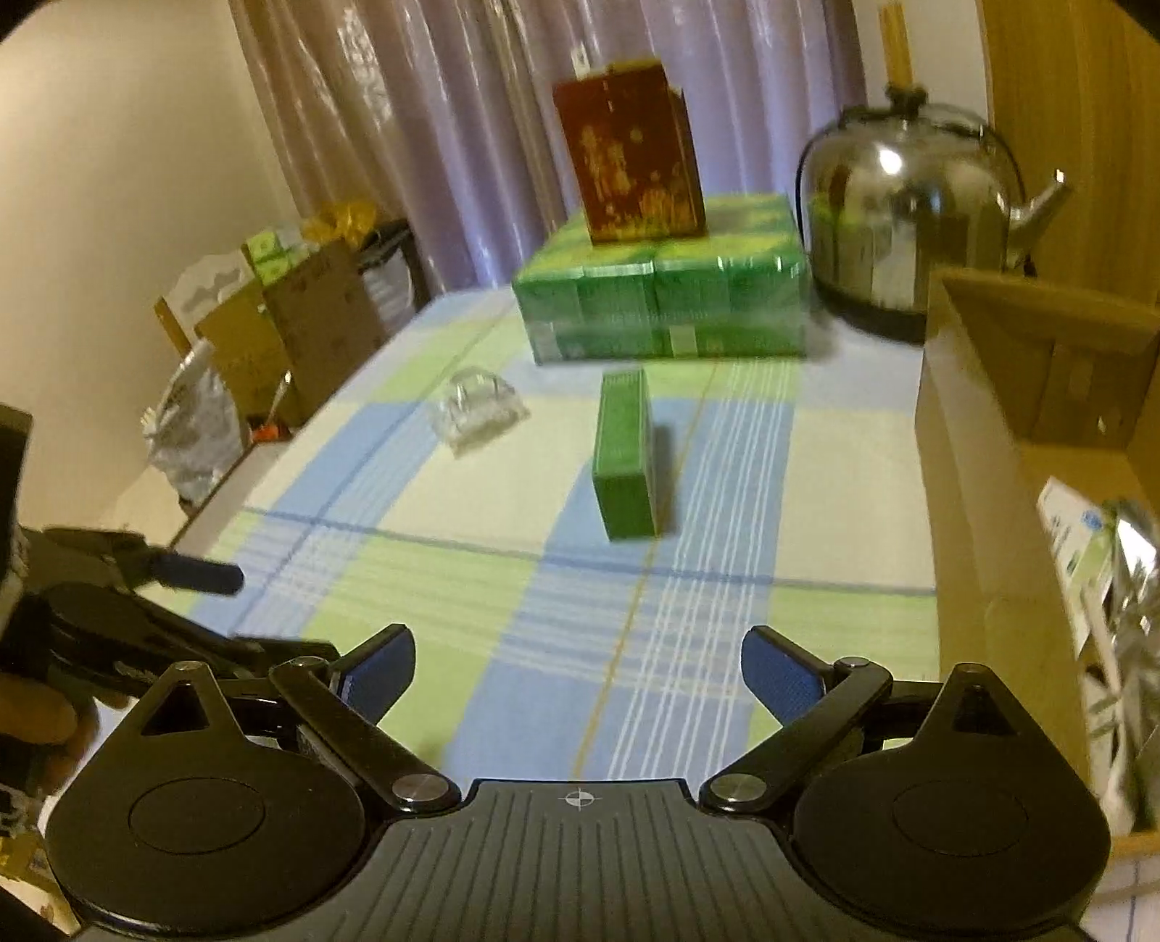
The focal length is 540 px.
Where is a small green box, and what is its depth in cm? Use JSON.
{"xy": [622, 456], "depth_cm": 31.4}
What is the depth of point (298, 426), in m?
1.138
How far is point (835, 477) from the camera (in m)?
0.336
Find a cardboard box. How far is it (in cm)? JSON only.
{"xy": [1008, 371], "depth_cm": 28.2}
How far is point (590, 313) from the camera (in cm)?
47.0
